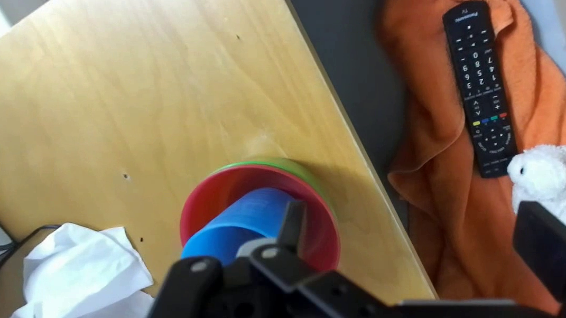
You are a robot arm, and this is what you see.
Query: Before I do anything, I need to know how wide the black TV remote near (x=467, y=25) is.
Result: approximately 2.0in
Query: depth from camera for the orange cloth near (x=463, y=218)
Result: approximately 20.1in
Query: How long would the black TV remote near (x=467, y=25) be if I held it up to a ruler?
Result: approximately 8.3in
